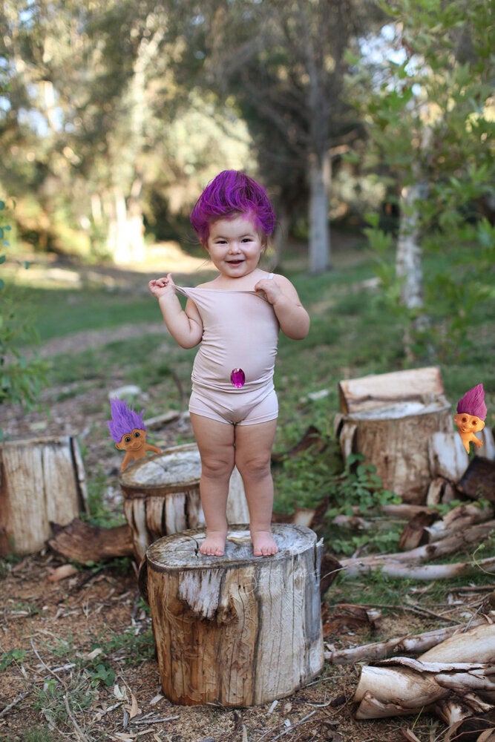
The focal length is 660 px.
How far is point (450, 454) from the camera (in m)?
3.594
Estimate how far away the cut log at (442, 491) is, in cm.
355.9
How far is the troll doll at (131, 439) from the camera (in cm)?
271.3
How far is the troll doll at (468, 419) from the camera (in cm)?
242.0
